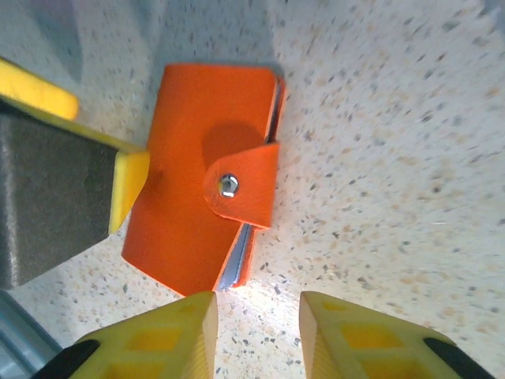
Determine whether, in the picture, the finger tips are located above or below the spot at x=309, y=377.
In the picture, the finger tips are above the spot at x=309, y=377.
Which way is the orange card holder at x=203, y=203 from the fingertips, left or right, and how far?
Around 2 centimetres to the left.
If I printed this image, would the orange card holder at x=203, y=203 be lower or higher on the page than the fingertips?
The orange card holder at x=203, y=203 is higher in the image.
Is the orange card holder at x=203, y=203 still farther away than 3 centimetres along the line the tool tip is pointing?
Yes
